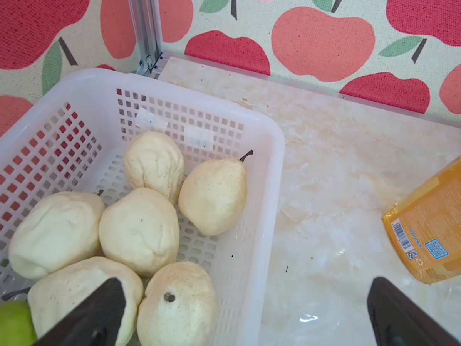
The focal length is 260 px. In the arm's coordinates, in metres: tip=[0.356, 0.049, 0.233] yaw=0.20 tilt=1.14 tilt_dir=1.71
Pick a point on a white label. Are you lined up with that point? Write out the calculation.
White label: pixel (400, 235)
Where the gripper would land if it went straight down: (223, 329)
Error right in the image: about 0.225 m
Error up in the image: about 0.100 m
Image right, in the arm's axes = (cos(yaw), sin(yaw)) = (cos(0.20), sin(0.20)) = (0.980, 0.199)
Image up, in the arm's axes = (-sin(yaw), cos(yaw)) = (-0.199, 0.980)
Move = error right * image right + error up * image up = 0.225 * (0.980, 0.199) + 0.100 * (-0.199, 0.980) = (0.201, 0.143) m
Goal = tip + move = (0.356, 0.049) + (0.201, 0.143) = (0.557, 0.192) m
Length of the move = sqrt(0.201^2 + 0.143^2) = 0.247 m
Lined up (within 0.02 m)? 0.247 >= 0.02, so no
